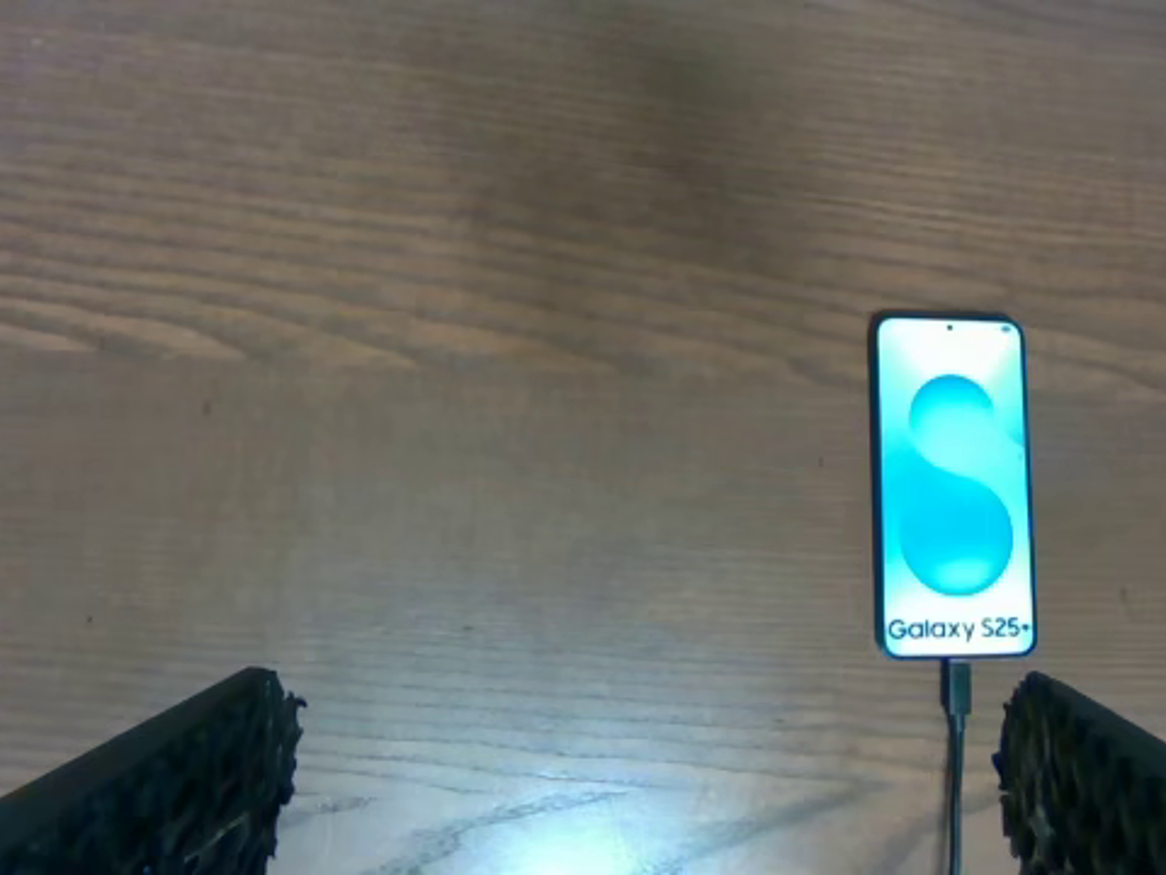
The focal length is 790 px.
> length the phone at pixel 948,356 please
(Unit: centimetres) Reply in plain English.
Roughly 15.7 cm.
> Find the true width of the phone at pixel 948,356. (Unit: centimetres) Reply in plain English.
Roughly 7.4 cm.
